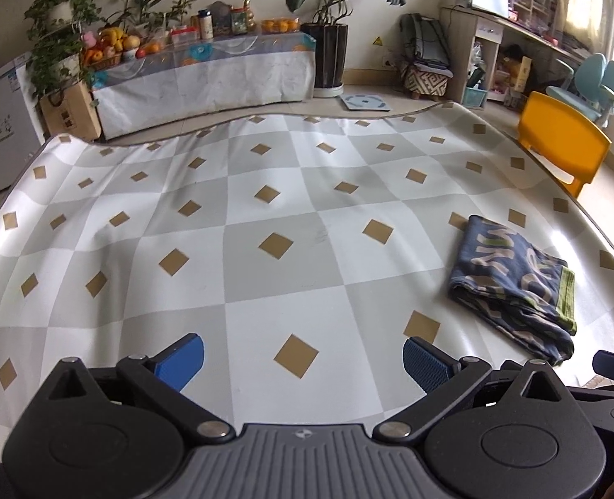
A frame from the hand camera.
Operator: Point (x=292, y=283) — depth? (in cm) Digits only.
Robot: 44.1
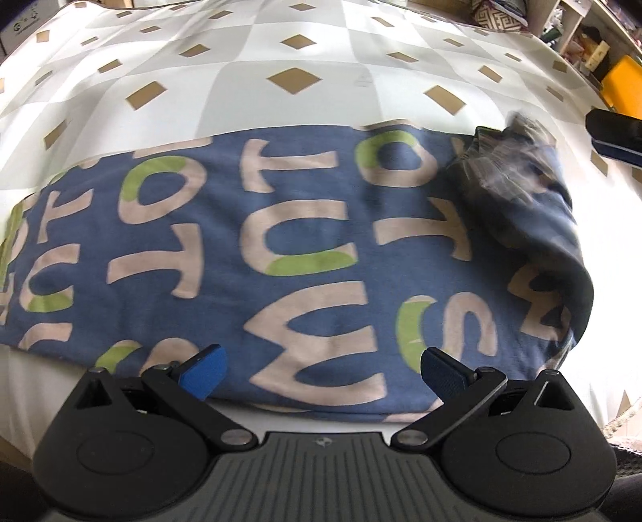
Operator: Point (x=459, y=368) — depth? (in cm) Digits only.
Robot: 10.5
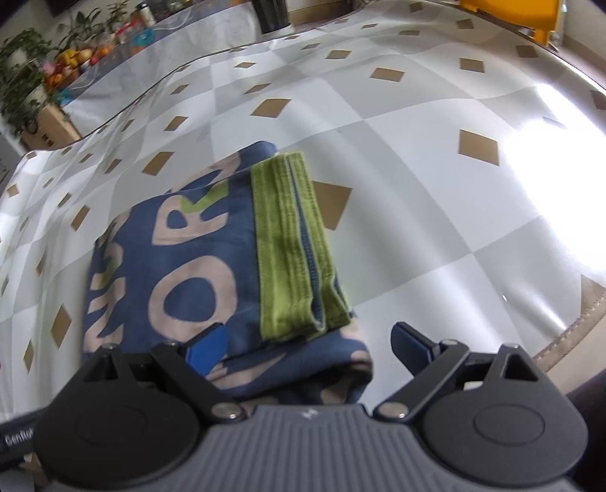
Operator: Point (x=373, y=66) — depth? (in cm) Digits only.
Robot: 35.0
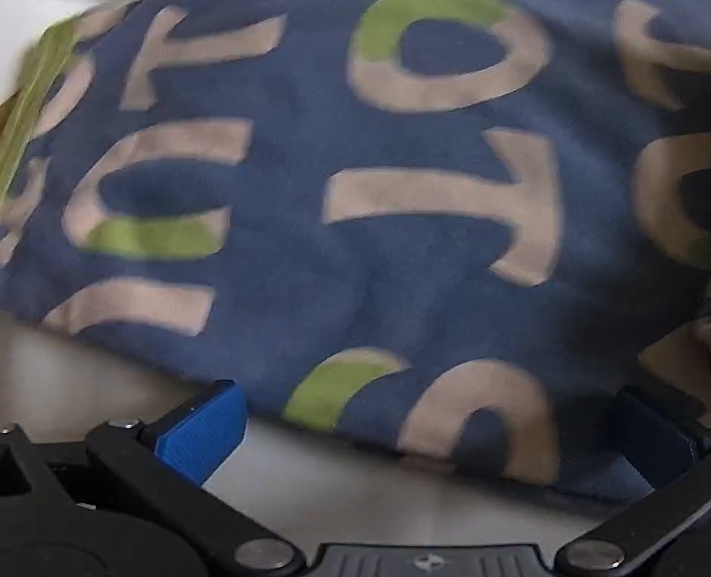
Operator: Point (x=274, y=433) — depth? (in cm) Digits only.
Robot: 15.9
